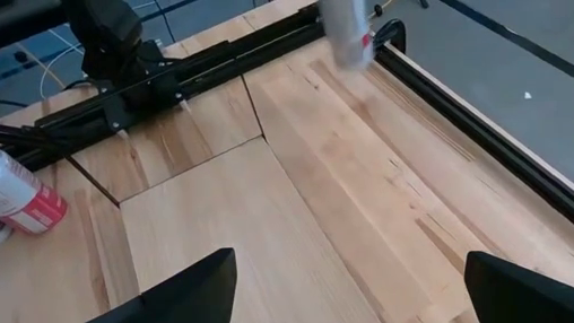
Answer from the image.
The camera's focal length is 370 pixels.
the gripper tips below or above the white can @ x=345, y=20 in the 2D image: Below.
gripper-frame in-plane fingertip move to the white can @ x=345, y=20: 1.3 centimetres right, then 10.5 centimetres up.
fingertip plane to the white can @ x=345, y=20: 40.0 centimetres.
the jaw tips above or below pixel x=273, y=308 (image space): Above.
